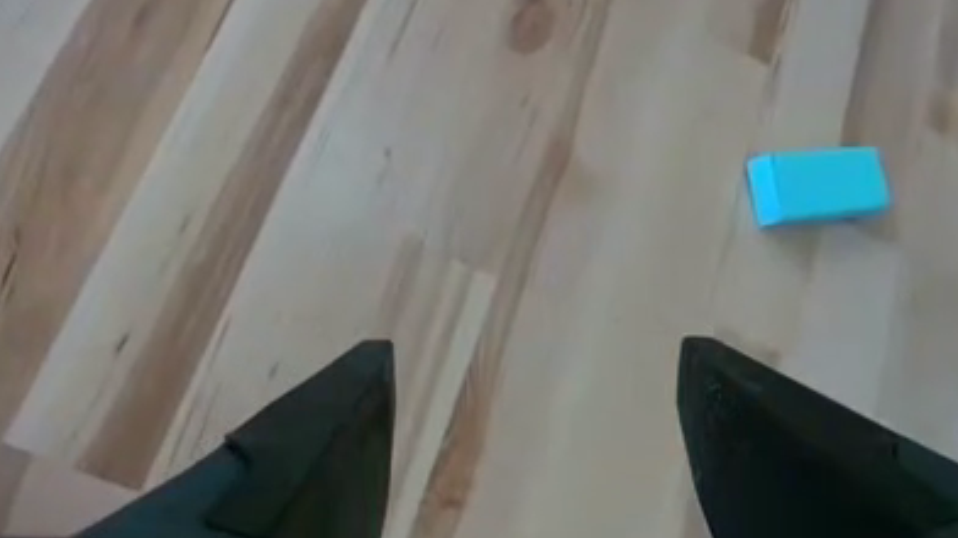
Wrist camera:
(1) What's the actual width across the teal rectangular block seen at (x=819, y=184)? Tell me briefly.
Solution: About 31 millimeters across.
